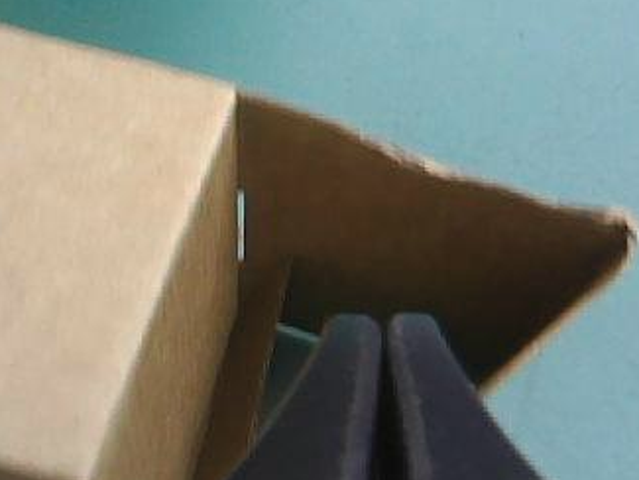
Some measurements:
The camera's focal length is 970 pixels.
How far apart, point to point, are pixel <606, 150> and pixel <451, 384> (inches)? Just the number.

14.7

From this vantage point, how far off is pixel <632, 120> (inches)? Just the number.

17.9

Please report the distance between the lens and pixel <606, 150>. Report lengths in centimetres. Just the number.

44.9

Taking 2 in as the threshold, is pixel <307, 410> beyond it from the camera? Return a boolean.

True

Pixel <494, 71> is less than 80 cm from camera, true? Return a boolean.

True

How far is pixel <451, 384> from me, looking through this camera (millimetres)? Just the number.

101

